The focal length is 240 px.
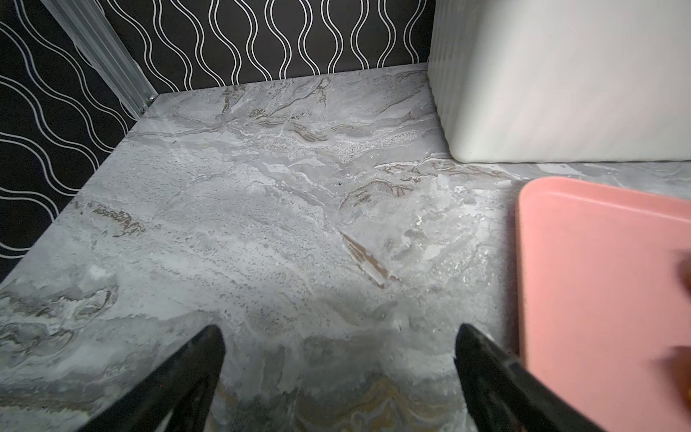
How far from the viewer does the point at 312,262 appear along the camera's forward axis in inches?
6.95

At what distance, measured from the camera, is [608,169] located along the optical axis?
205 mm

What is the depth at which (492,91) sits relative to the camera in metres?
0.17

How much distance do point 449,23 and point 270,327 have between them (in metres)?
0.27

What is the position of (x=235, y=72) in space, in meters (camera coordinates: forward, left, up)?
(0.397, 0.172, 0.202)

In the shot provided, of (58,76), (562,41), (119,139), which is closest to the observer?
(562,41)

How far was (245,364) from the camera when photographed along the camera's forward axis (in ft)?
0.46

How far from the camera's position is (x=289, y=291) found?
16.4cm

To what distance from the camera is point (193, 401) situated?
8.1 cm

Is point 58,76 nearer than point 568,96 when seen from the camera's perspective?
No

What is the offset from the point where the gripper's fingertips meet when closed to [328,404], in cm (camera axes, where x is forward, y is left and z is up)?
(3.0, 0.6, -4.7)

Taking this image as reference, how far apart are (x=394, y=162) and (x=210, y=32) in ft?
1.11

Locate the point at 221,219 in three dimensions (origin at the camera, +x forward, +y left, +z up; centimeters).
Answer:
(21.0, 10.3, -1.2)

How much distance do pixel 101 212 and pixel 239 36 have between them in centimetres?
28.9

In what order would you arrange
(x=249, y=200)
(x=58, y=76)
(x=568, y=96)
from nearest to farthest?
1. (x=568, y=96)
2. (x=249, y=200)
3. (x=58, y=76)

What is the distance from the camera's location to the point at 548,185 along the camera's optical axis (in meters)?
0.19

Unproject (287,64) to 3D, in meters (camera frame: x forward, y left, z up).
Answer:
(0.389, 0.085, 0.211)

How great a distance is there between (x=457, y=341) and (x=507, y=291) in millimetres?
80

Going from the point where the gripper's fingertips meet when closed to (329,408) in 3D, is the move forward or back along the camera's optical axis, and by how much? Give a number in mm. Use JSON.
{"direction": "forward", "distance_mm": 29}

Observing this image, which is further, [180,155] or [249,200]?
[180,155]

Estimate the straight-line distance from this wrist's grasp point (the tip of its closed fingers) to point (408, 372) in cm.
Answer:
6.1

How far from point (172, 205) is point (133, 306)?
0.09m

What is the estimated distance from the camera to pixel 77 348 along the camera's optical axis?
154mm

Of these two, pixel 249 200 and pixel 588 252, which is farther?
pixel 249 200

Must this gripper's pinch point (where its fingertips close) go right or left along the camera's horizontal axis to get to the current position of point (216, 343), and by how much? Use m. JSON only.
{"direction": "left", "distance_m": 0.048}

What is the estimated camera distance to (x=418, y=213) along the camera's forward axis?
196 millimetres

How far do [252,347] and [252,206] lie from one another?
0.11 meters
